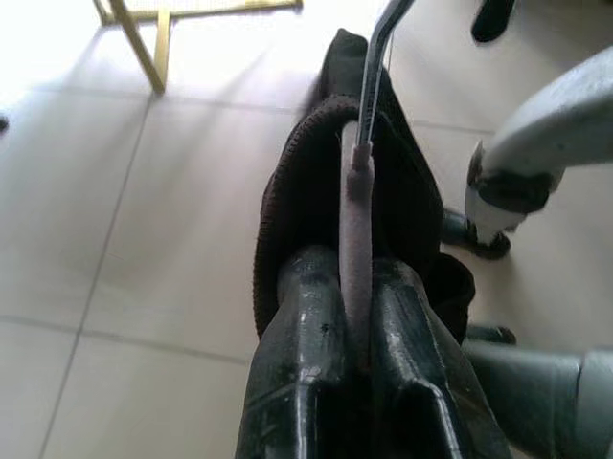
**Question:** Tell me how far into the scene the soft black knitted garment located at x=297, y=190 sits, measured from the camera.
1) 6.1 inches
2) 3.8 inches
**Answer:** 2

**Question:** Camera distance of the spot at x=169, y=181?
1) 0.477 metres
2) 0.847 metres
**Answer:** 2

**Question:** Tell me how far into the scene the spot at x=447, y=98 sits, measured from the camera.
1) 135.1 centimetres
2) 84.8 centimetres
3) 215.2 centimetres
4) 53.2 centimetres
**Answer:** 2

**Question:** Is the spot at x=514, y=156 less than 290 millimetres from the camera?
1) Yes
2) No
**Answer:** 2

